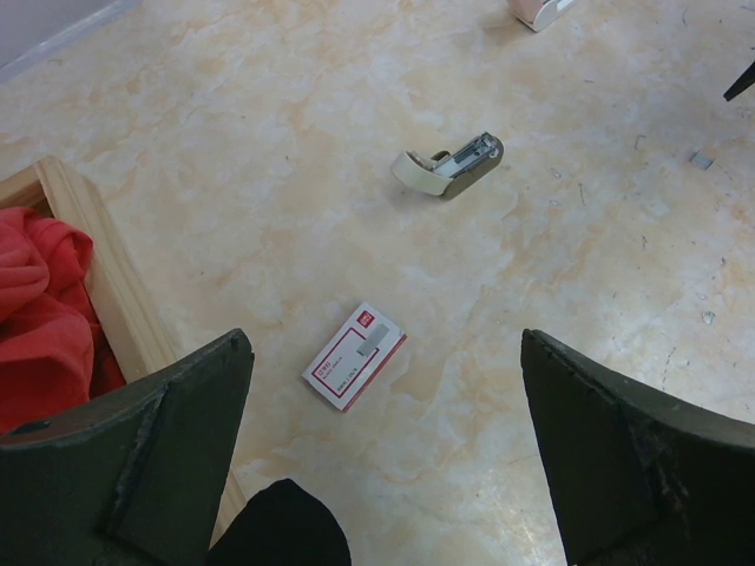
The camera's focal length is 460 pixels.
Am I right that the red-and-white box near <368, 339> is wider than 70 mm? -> no
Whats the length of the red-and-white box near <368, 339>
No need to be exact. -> about 67 mm
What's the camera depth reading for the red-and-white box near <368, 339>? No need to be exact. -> about 319 mm
